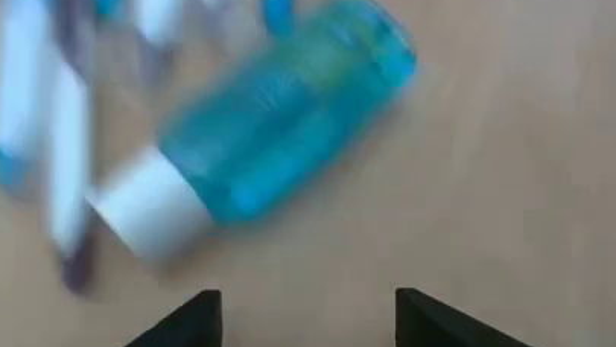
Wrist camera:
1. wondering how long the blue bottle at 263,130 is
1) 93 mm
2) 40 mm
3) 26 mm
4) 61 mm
1
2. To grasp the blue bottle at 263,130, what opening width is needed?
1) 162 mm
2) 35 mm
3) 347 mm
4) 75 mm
2
